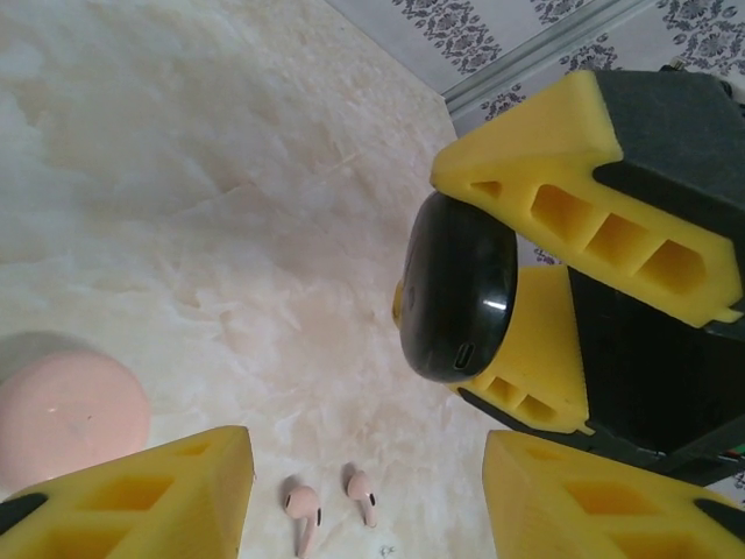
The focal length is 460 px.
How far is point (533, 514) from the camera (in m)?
0.067
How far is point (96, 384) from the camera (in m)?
0.157
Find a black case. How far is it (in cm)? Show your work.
Position in the image: (458, 285)
Edges: (439, 381), (474, 206)
Span in pixels = sqrt((474 - 439)**2 + (381 - 206)**2) = 178 px
Physical span ~ 4.1 cm
Distance from the camera = focal length * physical span / span in pixels = 460 * 4.1 / 178 = 10.6 cm
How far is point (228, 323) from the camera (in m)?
0.235
